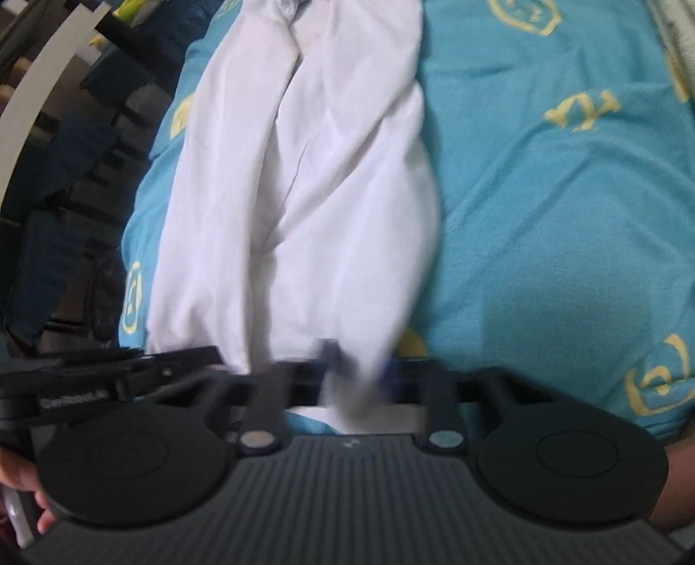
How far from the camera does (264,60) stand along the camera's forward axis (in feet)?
0.793

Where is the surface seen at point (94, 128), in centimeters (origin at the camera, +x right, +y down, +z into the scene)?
(-97.8, -53.3, 82.8)

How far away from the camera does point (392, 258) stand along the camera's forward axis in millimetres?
138

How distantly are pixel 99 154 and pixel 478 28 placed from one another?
4.259 feet

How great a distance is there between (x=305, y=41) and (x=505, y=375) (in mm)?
314

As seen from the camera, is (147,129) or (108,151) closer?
(108,151)

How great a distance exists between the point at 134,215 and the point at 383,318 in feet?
1.153

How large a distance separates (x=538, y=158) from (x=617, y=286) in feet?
0.285

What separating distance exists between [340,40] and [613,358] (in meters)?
0.260

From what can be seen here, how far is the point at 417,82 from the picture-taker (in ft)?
0.619

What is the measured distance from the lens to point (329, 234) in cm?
16.8

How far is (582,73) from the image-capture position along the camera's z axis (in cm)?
15.4

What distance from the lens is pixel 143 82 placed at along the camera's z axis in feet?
2.950

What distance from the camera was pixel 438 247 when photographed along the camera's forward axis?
0.172 m

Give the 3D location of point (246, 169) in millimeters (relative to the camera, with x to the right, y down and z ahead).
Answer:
(-66, -61, 184)

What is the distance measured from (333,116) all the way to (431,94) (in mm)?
71

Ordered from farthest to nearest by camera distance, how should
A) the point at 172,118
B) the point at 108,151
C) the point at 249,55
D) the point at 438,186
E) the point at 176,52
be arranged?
1. the point at 108,151
2. the point at 176,52
3. the point at 172,118
4. the point at 249,55
5. the point at 438,186

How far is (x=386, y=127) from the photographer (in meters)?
0.174

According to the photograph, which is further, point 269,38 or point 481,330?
point 269,38

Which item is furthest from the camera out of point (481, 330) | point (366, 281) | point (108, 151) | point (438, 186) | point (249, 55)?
point (108, 151)

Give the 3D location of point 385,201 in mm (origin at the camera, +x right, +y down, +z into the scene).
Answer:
(15, -33, 154)

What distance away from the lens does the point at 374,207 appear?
0.155 m

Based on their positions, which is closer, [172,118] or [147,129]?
[172,118]
